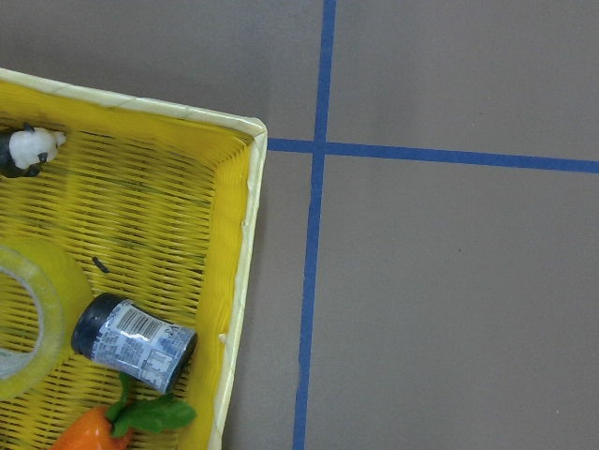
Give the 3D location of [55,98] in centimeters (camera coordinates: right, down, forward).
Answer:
(-16.1, -8.2, 28.4)

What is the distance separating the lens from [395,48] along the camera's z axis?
358 mm

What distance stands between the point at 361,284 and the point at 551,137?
8.03 inches

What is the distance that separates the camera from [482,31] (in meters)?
0.360

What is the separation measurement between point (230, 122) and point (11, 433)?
31.2cm

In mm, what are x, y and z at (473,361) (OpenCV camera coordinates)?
(148, 118, 368)

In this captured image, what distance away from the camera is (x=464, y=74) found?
36.1cm

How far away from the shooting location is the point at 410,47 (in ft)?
1.175

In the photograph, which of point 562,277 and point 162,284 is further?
point 562,277

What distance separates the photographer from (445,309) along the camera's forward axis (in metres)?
0.366

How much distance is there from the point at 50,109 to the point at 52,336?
160 millimetres

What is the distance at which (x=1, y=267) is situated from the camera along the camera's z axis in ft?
0.969

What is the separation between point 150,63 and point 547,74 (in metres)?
0.330

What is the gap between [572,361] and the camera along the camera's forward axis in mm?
372

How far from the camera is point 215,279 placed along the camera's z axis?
1.048 feet

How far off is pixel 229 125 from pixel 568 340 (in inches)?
13.19

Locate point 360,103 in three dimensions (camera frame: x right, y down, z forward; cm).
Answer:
(5.1, -9.9, 35.8)

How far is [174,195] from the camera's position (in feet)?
1.121

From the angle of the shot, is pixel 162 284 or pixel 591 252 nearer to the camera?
pixel 162 284

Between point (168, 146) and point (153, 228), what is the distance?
6.6cm
